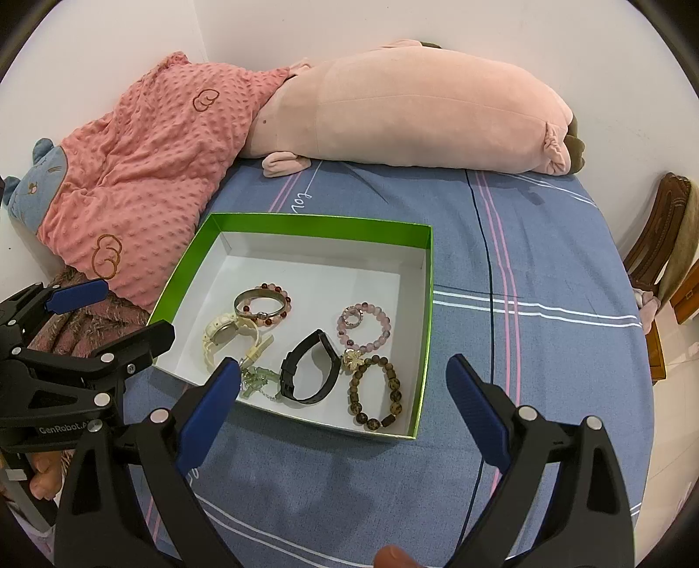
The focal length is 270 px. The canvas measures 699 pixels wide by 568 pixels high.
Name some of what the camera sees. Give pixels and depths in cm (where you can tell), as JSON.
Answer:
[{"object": "green box", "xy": [426, 280]}, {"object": "black watch", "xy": [310, 372], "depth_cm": 26.0}, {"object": "bed", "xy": [546, 350], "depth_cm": 24.6}]

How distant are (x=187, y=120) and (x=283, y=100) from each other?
17.8 centimetres

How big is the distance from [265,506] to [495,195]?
0.538 metres

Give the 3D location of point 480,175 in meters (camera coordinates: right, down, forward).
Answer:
(0.249, -0.202, 0.423)

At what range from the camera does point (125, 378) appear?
84mm

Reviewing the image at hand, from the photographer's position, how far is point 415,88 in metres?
0.329

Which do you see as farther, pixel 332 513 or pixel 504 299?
pixel 504 299

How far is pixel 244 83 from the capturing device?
0.393 meters

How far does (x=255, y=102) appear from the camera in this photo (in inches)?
15.50

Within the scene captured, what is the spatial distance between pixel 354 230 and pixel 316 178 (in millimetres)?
208

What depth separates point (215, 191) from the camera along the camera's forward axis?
42.5cm

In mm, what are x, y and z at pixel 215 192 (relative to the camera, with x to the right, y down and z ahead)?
(-242, -172, 437)

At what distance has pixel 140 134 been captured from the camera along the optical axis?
0.303 m

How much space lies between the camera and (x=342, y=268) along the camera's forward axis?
327 mm

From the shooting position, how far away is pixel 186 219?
1.157 ft

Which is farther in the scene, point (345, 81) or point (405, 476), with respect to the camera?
point (345, 81)

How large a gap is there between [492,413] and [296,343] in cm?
23.2

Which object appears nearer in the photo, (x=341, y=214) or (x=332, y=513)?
(x=332, y=513)
